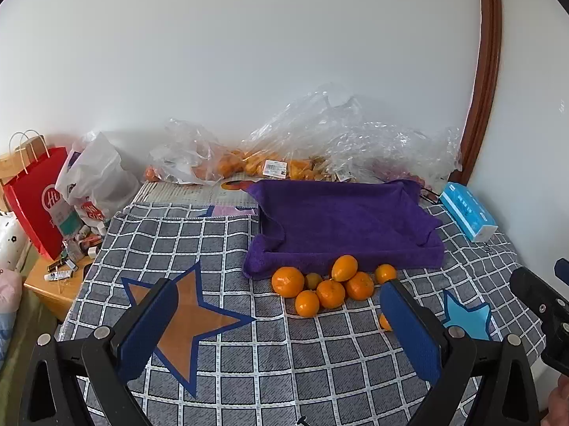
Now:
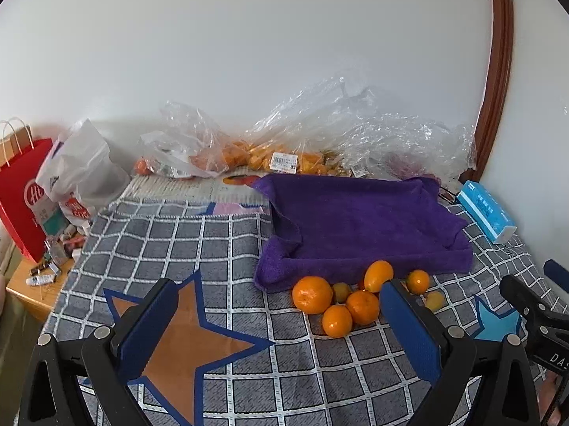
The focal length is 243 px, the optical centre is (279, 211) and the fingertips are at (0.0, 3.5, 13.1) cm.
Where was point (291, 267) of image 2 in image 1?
[271, 259]
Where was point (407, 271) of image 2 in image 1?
[376, 265]
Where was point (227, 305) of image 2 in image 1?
[220, 289]
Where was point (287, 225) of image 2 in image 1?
[274, 225]
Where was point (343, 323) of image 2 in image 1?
[311, 305]
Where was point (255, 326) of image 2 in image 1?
[241, 306]
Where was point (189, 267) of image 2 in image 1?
[191, 260]
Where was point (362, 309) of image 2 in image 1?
[328, 295]
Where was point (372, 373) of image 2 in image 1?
[334, 348]
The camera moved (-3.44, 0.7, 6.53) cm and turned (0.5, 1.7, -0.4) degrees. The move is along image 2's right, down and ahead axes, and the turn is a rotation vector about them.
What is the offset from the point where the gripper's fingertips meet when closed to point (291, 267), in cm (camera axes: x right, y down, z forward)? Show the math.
Same point in image 1: (271, 259)
Lens distortion: small
Corrected for the turn = (271, 259) rotated by (-0.5, -1.7, 0.4) degrees = (263, 261)
Disparity in x = 263 - 291 = -28 px
Pixels from centre = 263 - 279 = -16 px
Depth = (focal length × move right - pixels from centre × move ahead) / disparity = (243 × (-3.44) - (-16) × 6.53) / (-28) = (-835.92 - (-104.48)) / (-28) = -731.44 / (-28) = 26.1 cm
Right of the camera ≈ 1.2 cm
Down from the camera ≈ 6.2 cm
Offset = (right, down, depth) - fingertips = (1.2, 6.2, 26.1) - (0.0, 3.5, 13.1) = (1.2, 2.7, 13.0) cm
Between the fingers? no
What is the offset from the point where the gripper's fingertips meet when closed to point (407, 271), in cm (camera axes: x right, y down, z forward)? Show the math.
Same point in image 1: (376, 265)
Lens distortion: too large to triangulate
Depth ≈ 28.9 cm
Right of the camera ≈ 17.3 cm
Down from the camera ≈ 8.2 cm
Offset = (right, down, depth) - fingertips = (17.3, 8.2, 28.9) - (0.0, 3.5, 13.1) = (17.3, 4.7, 15.8) cm
Between the fingers? no
